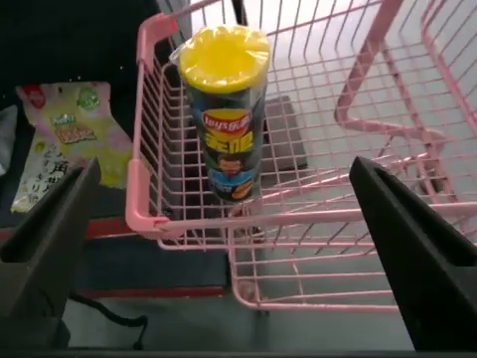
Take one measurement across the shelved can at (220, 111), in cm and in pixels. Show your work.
Physical size ~ 6.3 cm
Edge pixels: (191, 109), (263, 115)
Size in pixels = sqrt((263 - 191)**2 + (115 - 109)**2) = 72 px
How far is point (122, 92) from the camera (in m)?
0.69
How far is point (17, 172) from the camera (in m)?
0.68
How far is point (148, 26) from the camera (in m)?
0.43
